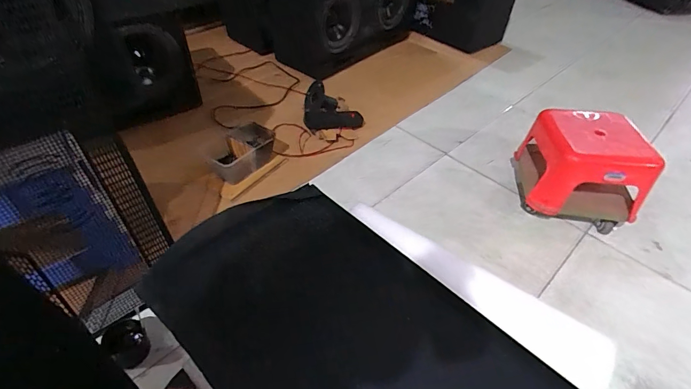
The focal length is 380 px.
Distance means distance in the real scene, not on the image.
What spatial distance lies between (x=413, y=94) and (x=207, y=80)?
676mm

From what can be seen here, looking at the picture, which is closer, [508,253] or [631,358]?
[631,358]

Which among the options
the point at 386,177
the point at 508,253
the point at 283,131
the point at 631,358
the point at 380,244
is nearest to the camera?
the point at 380,244

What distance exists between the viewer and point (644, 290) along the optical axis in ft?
2.506

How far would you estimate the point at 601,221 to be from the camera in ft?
2.806

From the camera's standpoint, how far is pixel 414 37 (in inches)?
58.05

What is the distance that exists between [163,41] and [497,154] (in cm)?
96.4

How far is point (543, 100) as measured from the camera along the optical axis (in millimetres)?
1242

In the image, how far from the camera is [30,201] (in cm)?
54.3

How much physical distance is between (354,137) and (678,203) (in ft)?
2.710

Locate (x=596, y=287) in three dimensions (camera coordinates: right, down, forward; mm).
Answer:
(511, 190, 768)

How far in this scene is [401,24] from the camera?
143.9 centimetres

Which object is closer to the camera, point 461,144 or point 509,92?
point 461,144

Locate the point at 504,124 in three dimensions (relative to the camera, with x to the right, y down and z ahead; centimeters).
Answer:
(48.9, -21.5, 115.5)

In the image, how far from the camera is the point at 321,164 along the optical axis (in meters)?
1.019

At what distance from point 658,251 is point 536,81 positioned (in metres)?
0.697

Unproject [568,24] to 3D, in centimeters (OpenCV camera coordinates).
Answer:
(93.6, -71.4, 158.2)

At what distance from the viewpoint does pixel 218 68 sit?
125.8 cm

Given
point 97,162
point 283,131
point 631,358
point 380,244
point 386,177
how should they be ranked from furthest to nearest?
point 283,131 → point 386,177 → point 631,358 → point 97,162 → point 380,244

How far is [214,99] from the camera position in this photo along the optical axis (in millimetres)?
1230

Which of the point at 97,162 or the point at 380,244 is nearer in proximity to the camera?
the point at 380,244

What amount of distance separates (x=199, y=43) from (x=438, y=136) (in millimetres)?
877

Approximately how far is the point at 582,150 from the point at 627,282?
0.935 feet
